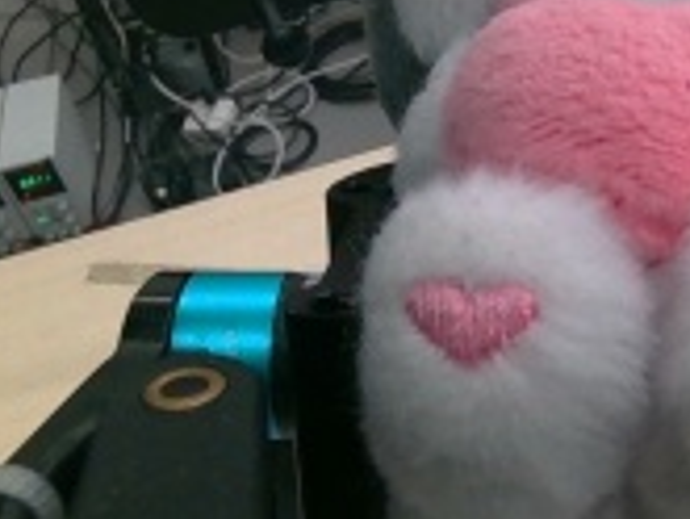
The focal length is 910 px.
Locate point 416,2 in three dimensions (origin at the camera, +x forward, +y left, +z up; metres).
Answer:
(0.084, -0.007, 0.024)

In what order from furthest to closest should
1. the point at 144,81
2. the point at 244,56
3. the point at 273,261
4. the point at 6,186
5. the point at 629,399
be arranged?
the point at 244,56 > the point at 144,81 > the point at 6,186 > the point at 273,261 > the point at 629,399

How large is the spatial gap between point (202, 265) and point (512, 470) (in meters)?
0.386

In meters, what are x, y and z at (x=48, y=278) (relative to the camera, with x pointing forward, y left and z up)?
(0.448, 0.134, -0.008)

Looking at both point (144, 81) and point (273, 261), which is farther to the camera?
point (144, 81)

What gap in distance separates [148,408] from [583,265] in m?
0.036

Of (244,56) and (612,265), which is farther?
(244,56)

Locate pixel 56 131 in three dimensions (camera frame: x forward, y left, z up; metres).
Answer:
(1.372, 0.404, 0.185)

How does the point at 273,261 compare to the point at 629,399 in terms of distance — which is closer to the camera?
the point at 629,399

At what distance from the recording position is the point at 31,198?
1.378m

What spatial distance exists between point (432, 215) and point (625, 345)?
0.054ft

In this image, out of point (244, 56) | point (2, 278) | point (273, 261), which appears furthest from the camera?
point (244, 56)

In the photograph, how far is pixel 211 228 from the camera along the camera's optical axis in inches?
17.51

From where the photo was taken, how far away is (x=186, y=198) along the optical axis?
145.3cm

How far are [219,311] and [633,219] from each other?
0.043 meters

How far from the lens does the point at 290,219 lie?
0.436 meters

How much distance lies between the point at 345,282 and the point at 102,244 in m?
0.382

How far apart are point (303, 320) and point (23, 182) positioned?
1.349m

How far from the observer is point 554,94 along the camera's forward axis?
63 mm

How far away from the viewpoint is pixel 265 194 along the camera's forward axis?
1.489 feet

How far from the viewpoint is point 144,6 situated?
19.8cm

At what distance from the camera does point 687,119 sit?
0.199 ft

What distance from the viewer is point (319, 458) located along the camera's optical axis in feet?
0.284
